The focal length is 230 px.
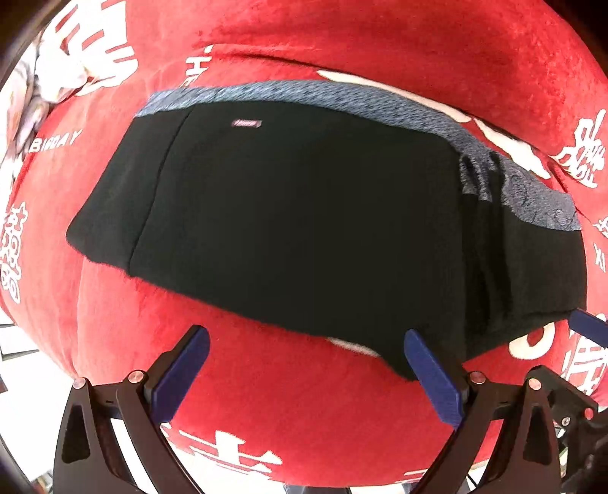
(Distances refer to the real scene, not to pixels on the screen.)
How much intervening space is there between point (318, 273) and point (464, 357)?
132 millimetres

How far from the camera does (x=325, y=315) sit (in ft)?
0.46

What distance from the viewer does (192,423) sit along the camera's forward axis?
0.15 metres

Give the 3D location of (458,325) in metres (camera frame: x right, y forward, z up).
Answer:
(0.108, 0.136, -0.047)

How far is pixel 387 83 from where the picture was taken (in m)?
0.20

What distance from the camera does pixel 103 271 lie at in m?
0.16

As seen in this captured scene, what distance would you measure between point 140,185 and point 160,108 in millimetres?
88

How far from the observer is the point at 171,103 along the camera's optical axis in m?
0.15

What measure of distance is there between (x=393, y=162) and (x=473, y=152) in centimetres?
8.6

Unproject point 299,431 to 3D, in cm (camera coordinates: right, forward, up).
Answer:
(-0.5, 14.8, -13.5)

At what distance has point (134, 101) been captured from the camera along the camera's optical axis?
0.678ft

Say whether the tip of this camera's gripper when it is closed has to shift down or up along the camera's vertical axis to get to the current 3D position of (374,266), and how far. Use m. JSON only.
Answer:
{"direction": "up", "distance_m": 0.030}

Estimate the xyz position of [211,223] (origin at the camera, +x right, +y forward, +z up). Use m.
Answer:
(-0.061, 0.142, 0.023)

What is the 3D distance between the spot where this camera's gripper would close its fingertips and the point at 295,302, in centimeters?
1.5

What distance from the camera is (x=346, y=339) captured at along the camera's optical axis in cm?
13.9

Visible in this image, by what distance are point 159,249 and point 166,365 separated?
0.09 metres

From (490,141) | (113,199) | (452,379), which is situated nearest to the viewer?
(452,379)

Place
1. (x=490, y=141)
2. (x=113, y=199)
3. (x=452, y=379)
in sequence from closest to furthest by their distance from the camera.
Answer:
1. (x=452, y=379)
2. (x=113, y=199)
3. (x=490, y=141)

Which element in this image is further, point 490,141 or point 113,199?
point 490,141

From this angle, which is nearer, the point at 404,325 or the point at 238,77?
the point at 404,325

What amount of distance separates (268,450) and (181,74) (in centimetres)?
43.6

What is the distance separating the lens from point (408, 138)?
0.15m

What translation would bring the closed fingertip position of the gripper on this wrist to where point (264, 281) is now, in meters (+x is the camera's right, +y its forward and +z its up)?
(-0.025, 0.013, 0.021)

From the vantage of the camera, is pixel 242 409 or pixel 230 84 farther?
pixel 230 84

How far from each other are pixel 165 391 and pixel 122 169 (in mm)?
179

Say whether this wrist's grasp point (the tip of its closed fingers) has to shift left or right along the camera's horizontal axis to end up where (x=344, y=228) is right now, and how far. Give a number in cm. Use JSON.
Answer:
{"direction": "right", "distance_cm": 2.5}

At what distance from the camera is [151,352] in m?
0.15
